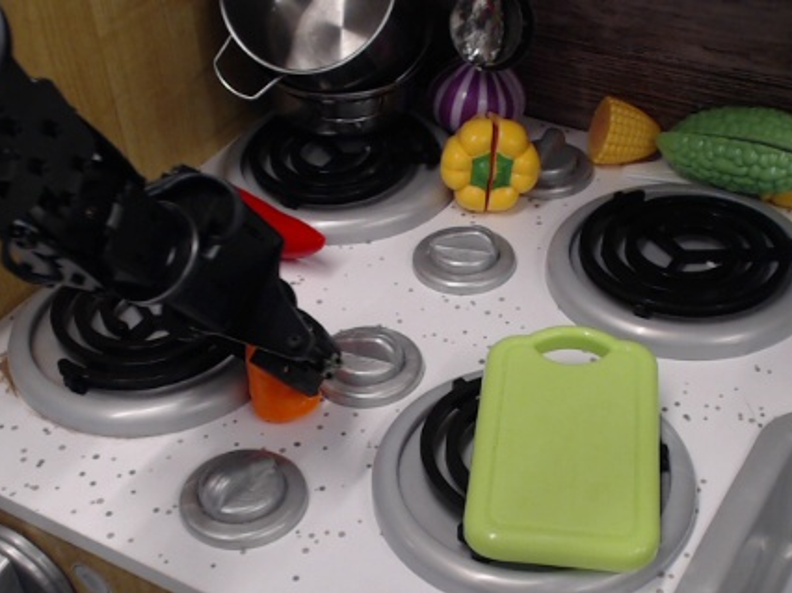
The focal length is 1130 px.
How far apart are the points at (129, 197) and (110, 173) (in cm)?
1.0
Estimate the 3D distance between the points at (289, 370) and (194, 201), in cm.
7.9
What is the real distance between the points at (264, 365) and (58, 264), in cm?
10.2
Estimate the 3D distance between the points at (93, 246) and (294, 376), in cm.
10.9
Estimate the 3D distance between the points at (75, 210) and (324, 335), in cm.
11.7
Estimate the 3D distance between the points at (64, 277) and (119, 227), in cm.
2.8
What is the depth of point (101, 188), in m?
0.378
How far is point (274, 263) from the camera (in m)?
0.444
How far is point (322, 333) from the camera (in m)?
0.462
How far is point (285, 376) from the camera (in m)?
0.455
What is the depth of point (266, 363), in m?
0.450
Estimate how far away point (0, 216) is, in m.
0.314
